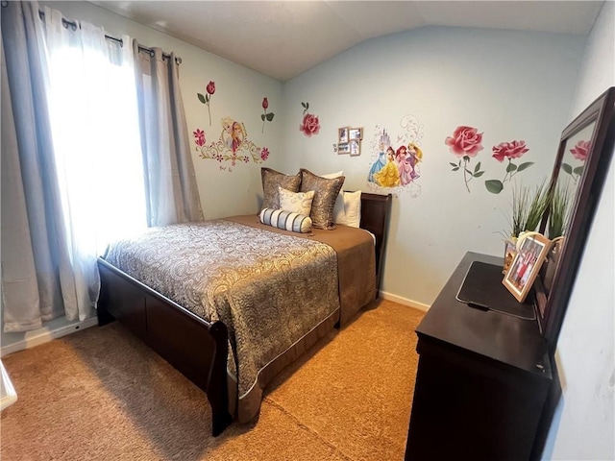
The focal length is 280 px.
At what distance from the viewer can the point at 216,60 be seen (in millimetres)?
2660

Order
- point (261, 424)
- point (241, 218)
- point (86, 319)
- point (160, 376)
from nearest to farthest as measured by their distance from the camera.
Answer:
point (261, 424), point (160, 376), point (86, 319), point (241, 218)

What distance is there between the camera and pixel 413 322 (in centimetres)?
242

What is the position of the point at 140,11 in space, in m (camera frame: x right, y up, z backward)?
(-1.19, 1.57, -1.99)

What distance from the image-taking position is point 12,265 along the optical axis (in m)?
1.69

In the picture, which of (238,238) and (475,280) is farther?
(238,238)

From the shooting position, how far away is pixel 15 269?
170 centimetres

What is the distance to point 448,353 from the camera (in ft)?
2.94

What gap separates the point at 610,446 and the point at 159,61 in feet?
9.61

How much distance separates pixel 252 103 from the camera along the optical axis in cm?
304

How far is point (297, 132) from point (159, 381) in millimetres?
2699

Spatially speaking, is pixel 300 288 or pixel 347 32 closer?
pixel 300 288

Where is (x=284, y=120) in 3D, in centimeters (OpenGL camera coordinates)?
(-27, 133, -336)

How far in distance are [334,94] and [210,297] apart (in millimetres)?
2444

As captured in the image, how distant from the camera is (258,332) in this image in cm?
145

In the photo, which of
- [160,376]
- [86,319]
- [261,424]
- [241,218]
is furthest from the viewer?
[241,218]

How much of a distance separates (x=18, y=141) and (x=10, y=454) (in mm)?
1618

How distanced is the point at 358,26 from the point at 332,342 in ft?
8.42

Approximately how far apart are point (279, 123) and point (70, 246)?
2.39 metres

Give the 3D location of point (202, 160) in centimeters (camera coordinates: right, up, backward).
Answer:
(-101, 67, -268)

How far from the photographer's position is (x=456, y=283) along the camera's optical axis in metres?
1.38

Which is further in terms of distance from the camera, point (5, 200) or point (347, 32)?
point (347, 32)

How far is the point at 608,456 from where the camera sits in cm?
45
